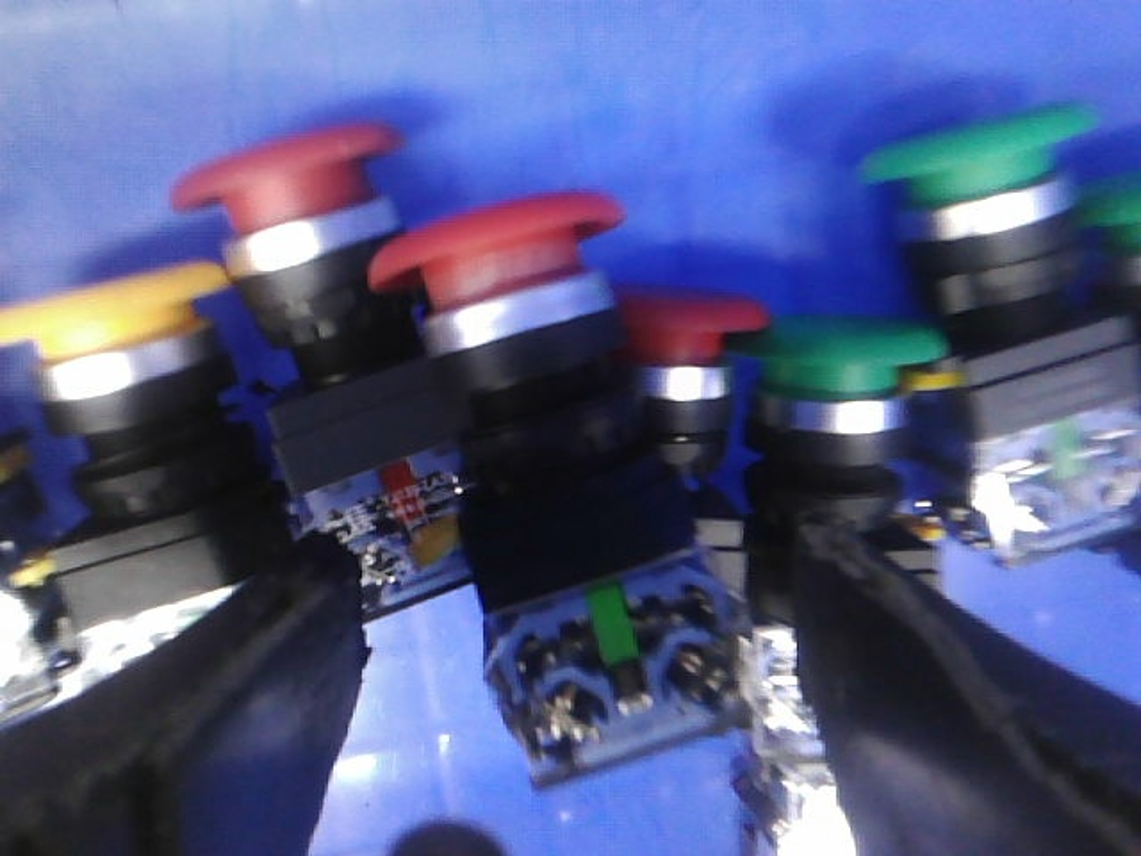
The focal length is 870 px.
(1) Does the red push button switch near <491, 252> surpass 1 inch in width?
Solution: No.
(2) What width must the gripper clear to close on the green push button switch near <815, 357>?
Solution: 0.6 inches.
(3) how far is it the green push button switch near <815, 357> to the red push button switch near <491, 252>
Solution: 2.3 inches.
